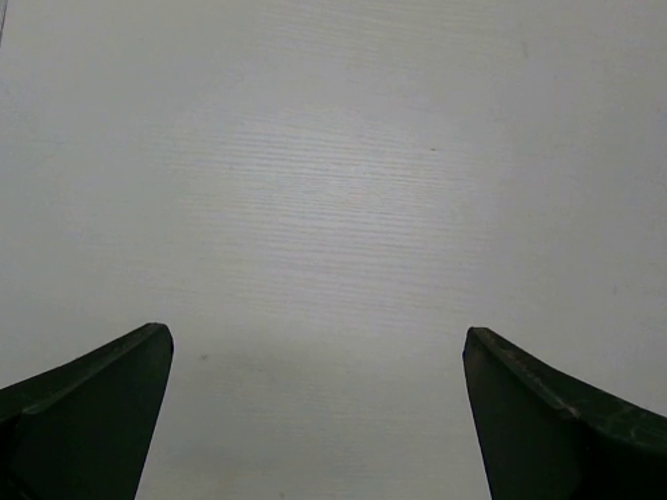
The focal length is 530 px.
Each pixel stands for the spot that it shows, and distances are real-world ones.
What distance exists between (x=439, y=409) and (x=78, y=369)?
0.970 feet

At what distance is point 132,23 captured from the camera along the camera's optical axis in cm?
37.5

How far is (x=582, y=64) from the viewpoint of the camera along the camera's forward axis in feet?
1.374

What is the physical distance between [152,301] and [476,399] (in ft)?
0.858

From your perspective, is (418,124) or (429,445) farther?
(418,124)

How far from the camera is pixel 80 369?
107mm

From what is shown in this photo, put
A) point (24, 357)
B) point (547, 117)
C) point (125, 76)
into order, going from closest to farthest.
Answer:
point (24, 357), point (125, 76), point (547, 117)

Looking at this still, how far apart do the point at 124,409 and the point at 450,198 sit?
30.7 centimetres

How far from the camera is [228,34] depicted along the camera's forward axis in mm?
383

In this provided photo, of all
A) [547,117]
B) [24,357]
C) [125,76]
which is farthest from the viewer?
[547,117]

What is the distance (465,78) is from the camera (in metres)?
0.403

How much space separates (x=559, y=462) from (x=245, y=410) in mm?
284

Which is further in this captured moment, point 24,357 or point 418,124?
point 418,124

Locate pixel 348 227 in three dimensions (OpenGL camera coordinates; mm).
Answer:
(11, 15, -372)

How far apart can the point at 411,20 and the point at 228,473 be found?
34.7 centimetres

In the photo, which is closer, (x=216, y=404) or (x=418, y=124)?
(x=216, y=404)

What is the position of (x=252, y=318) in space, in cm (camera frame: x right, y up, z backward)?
(-5.3, -4.6, -35.3)

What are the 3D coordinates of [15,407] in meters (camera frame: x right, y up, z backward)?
(-0.053, -0.026, -0.087)

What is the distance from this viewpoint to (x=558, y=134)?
40.6cm

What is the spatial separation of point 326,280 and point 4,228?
0.212 meters

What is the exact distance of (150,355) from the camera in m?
0.136

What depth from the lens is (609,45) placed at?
425 mm

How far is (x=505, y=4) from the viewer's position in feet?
1.370
